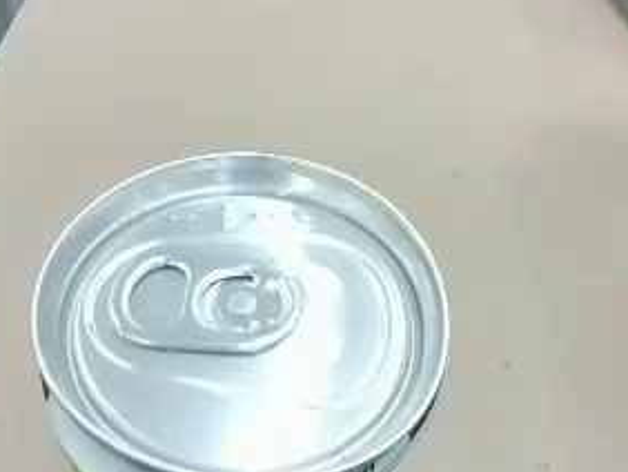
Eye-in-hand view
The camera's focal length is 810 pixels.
I want to know how far the spot at pixel (604, 23) is from the camera.
A: 64.3 cm B: 16.6 cm C: 26.0 cm D: 40.9 cm
D
Camera distance of the spot at pixel (386, 415)?
A: 9.5 cm B: 17.8 cm C: 5.1 cm
A
Depth reading at the spot at pixel (573, 110)?
A: 35.1 cm B: 69.5 cm
A
How do the spot at pixel (468, 203) and the spot at pixel (168, 18) compare, which is closer to the camera?
A: the spot at pixel (168, 18) B: the spot at pixel (468, 203)
B
How far off is the spot at pixel (201, 110) from whoever took this picture?
A: 59.4 cm B: 33.0 cm C: 18.4 cm
B
How far back from the lens is the spot at pixel (217, 174)?
A: 11.4 cm B: 6.2 cm
A
